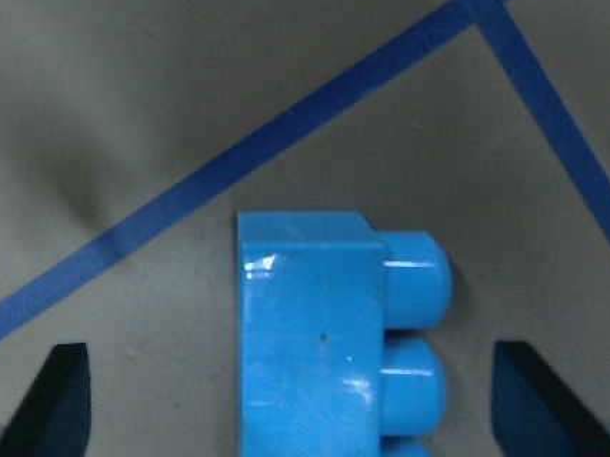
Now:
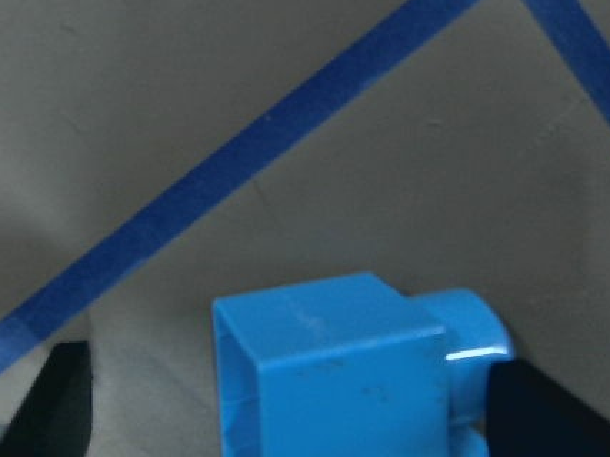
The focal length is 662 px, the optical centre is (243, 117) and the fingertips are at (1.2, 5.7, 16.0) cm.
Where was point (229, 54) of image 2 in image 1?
[265, 63]
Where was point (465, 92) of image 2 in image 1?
[438, 105]
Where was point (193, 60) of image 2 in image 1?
[239, 65]
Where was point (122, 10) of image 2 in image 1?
[189, 24]
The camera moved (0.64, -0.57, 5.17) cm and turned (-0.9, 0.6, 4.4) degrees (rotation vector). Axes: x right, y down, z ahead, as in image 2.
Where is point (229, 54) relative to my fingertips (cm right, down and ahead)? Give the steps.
Match in image 1: (265, 63)
Lens distortion: small
Corrected for the turn = (265, 63) rotated by (0.9, -0.6, -4.4) degrees = (253, 51)
Parallax in x = 253 - 229 = 24 px
Pixels from centre = 253 - 243 = 10 px
Depth = (focal length * move right - pixels from centre * move ahead) / parallax = (662 * 0.64 - 10 * 5.17) / 24 = (423.68 - 51.7) / 24 = 371.98 / 24 = 15.5 cm
Right of the camera = (x - centre x) * depth / focal length = (229 - 243) * 15.5 / 662 = -0.3 cm
Down from the camera = (y - centre y) * depth / focal length = (54 - 117) * 15.5 / 662 = -1.5 cm
Offset = (right, down, depth) - fingertips = (-0.3, -1.5, 15.5) - (1.2, 5.7, 16.0) = (-1.5, -7.2, -0.5) cm
Between the fingers? no
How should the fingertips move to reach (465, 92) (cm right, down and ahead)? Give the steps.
Match in image 1: (438, 105)
Lens distortion: small
Corrected for the turn = (438, 105) rotated by (0.9, -0.6, -4.4) degrees = (429, 80)
Parallax in x = 429 - 465 = -36 px
Pixels from centre = 429 - 243 = 186 px
Depth = (focal length * move right - pixels from centre * move ahead) / parallax = (662 * 0.64 - 186 * 5.17) / (-36) = (423.68 - 961.62) / (-36) = -537.94 / (-36) = 14.9 cm
Right of the camera = (x - centre x) * depth / focal length = (465 - 243) * 14.9 / 662 = 5.0 cm
Down from the camera = (y - centre y) * depth / focal length = (92 - 117) * 14.9 / 662 = -0.6 cm
Offset = (right, down, depth) - fingertips = (5.0, -0.6, 14.9) - (1.2, 5.7, 16.0) = (3.8, -6.3, -1.1) cm
Between the fingers? no
